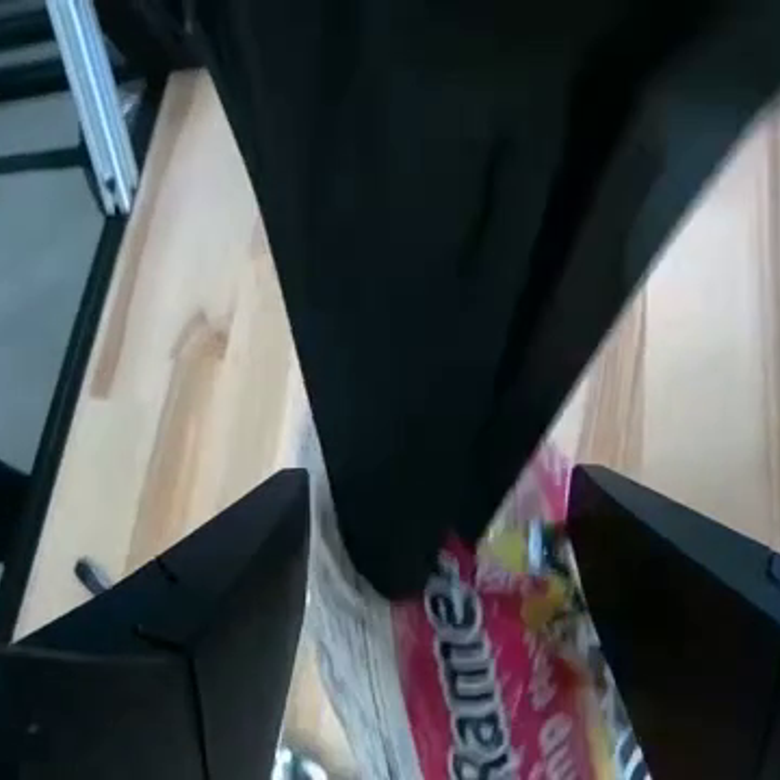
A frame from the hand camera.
**Question:** Need to align with the packet at (510, 618): what's my horizontal and vertical correction?
**Answer:** right: 0.5 cm, down: 0.3 cm

